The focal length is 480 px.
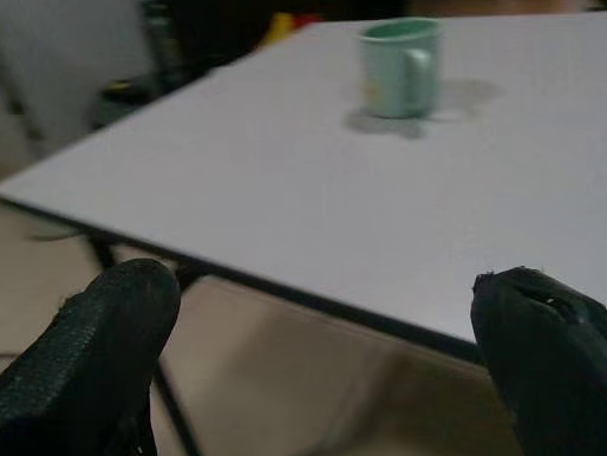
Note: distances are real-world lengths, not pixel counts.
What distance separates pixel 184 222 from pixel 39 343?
0.34m

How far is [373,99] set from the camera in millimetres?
491

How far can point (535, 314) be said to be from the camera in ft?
0.25

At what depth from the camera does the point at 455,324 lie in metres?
0.26

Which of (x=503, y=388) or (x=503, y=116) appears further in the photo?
(x=503, y=116)

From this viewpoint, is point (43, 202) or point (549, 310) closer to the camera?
point (549, 310)

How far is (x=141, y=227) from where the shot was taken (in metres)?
0.40

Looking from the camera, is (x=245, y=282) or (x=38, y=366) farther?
(x=245, y=282)

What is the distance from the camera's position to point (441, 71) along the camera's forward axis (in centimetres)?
58.9

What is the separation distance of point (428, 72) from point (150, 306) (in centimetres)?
43.7

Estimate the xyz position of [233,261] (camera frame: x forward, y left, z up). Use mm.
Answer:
(341, 50, -25)

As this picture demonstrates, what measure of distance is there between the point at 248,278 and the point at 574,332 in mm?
271

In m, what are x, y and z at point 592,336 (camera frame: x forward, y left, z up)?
(0.069, -0.041, -0.016)

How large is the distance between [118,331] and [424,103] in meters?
0.46

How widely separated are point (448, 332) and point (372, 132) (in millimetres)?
270

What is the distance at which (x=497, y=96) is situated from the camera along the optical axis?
1.666 feet

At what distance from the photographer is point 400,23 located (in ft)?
1.62

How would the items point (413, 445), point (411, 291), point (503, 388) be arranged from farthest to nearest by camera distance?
point (413, 445), point (411, 291), point (503, 388)

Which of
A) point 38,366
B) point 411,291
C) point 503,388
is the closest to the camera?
point 38,366

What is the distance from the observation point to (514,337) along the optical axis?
8.3 centimetres

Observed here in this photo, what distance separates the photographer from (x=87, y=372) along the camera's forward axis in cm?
6.3

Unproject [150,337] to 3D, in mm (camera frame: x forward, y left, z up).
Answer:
(81, 26, -19)

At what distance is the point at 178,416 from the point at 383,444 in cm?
39.1
